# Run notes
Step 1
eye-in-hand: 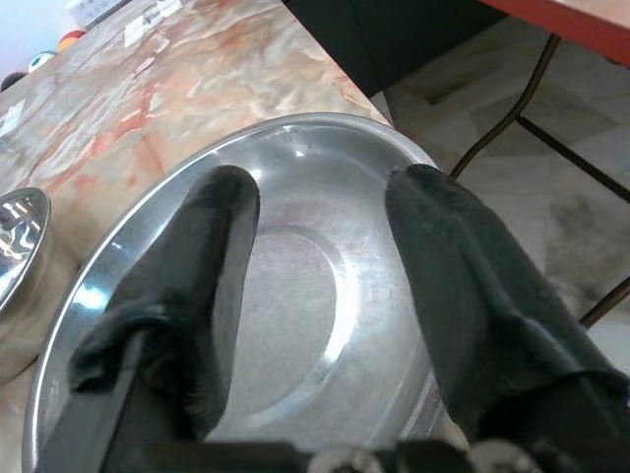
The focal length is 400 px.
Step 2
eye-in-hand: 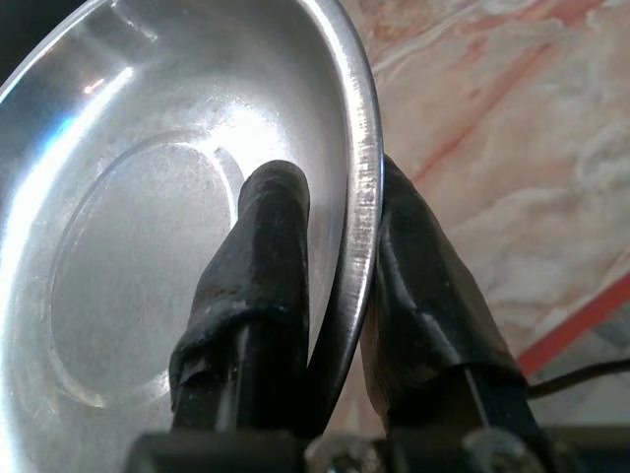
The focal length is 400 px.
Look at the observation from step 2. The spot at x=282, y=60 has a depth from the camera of 0.120 metres.
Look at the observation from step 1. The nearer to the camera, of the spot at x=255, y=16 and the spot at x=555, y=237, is the spot at x=255, y=16.
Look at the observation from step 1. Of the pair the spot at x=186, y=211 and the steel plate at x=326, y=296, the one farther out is the steel plate at x=326, y=296.
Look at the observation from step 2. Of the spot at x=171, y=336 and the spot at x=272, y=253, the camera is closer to the spot at x=272, y=253.
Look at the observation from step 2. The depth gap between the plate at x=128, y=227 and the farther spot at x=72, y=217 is 0.024 metres.
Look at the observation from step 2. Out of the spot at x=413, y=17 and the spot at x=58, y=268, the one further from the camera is the spot at x=413, y=17.
